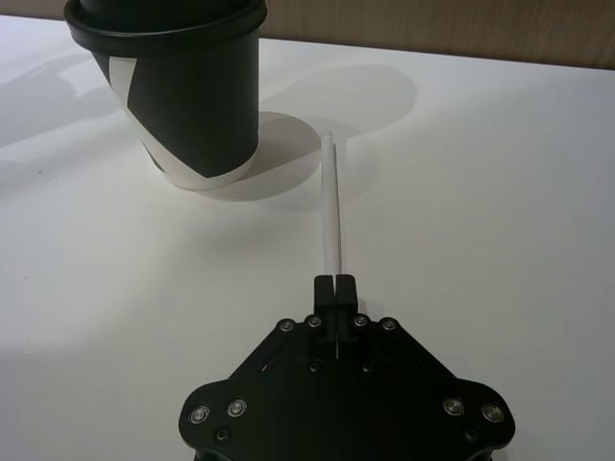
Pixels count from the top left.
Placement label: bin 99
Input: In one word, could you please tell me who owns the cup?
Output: Unknown
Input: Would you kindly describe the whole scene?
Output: A black gripper with its jaws together is at the bottom of the view, in line with a thin white stick on a white surface. A black and white cup stands at the upper left, casting soft shadows, and a brown strip runs along the back.
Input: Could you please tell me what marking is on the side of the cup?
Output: A white diagonal band
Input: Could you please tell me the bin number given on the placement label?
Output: Bin 99
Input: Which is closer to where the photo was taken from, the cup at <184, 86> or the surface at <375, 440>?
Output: The surface at <375, 440>.
